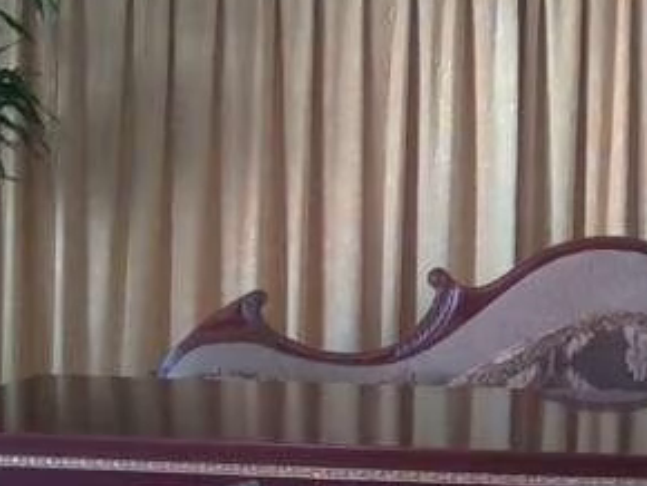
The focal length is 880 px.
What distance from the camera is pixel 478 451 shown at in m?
1.017

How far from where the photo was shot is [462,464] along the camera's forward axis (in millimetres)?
1015

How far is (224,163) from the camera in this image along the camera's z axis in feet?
10.822

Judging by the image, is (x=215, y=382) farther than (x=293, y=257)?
No

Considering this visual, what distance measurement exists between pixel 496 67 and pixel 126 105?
136.4cm

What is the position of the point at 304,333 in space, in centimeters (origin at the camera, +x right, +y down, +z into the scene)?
(-6.2, 33.5, 324.4)

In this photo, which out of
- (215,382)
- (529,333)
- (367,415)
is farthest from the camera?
(529,333)

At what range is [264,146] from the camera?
10.741 ft

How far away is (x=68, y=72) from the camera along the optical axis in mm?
3386

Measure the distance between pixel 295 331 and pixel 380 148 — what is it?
0.739m

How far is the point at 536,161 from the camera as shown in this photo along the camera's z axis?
3.134 m

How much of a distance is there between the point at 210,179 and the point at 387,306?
801mm

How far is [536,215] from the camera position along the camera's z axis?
3122 millimetres

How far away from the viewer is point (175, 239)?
332.9cm

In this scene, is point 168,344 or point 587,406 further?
point 168,344

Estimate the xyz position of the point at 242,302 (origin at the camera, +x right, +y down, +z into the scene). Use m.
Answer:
(-0.242, 0.183, 2.720)

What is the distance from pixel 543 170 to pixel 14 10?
203.2cm

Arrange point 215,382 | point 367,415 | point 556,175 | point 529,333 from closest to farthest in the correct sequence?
point 367,415
point 215,382
point 529,333
point 556,175

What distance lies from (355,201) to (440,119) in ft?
1.400

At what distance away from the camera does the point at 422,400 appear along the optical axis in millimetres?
1306

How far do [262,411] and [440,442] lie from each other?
301 millimetres

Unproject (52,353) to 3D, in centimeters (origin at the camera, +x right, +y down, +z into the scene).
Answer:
(-100.5, 41.8, 338.7)

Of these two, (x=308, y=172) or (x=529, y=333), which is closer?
(x=529, y=333)
